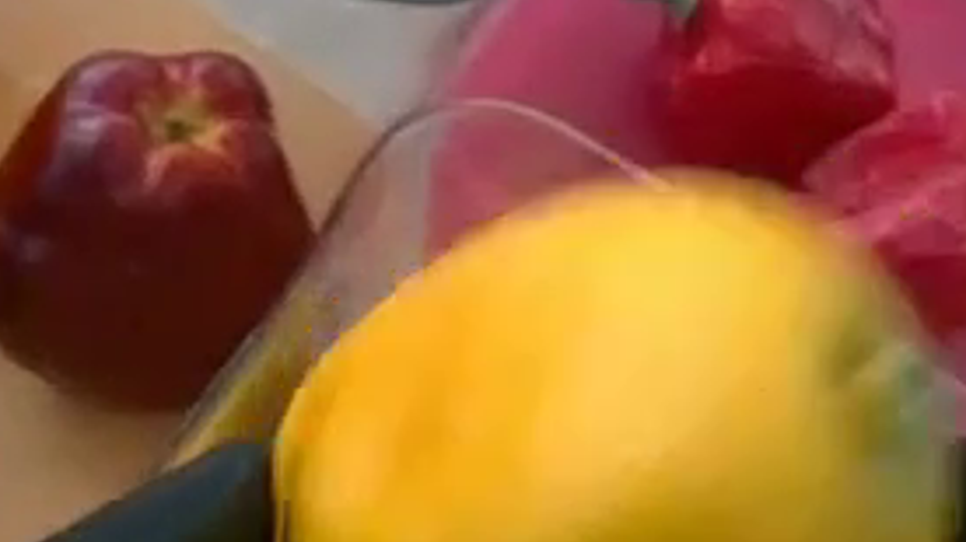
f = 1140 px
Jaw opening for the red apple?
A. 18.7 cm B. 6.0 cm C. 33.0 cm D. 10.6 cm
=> B.
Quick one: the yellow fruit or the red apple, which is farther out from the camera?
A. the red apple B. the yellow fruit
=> A.
